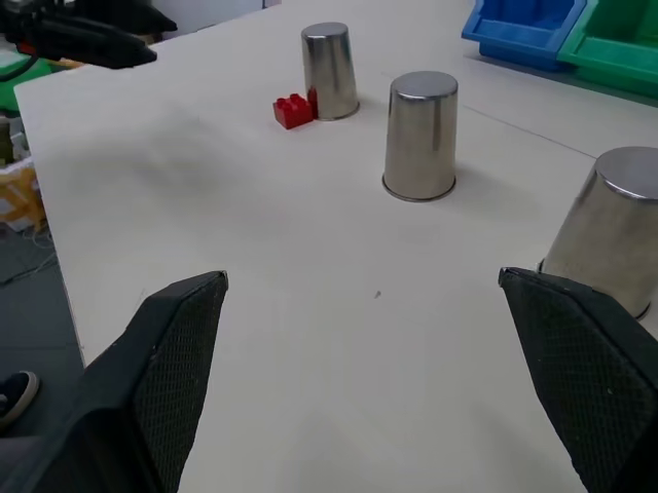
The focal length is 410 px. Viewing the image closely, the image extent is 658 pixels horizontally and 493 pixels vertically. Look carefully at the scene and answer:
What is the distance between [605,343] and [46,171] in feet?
1.599

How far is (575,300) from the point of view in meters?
0.076

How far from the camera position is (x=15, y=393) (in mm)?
1023

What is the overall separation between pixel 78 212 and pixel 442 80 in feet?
1.040

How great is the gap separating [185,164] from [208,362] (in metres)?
0.337

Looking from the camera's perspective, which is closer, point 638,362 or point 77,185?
point 638,362

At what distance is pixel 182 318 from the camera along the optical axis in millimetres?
74

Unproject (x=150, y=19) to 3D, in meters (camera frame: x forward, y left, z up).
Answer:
(0.345, 0.150, 0.195)

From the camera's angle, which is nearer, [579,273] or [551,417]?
[551,417]

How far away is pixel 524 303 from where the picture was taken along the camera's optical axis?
0.301 feet

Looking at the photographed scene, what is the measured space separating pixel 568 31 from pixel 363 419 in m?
0.426

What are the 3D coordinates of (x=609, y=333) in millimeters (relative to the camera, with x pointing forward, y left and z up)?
(66, -47, -14)

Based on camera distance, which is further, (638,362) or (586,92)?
(586,92)

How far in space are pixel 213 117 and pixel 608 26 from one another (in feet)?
1.417

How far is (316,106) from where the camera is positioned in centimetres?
42.4

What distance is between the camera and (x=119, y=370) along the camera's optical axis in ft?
0.197

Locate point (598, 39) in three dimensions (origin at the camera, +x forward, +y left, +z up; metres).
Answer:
(0.387, -0.264, 0.199)

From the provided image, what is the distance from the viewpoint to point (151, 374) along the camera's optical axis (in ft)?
0.199

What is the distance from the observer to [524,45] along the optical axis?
0.430 metres

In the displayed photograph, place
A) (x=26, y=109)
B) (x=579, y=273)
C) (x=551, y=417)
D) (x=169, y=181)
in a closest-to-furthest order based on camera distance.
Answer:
(x=551, y=417) → (x=579, y=273) → (x=169, y=181) → (x=26, y=109)

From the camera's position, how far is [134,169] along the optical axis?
0.394 m

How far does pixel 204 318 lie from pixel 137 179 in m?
0.339

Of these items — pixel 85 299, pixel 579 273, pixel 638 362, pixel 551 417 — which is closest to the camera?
pixel 638 362
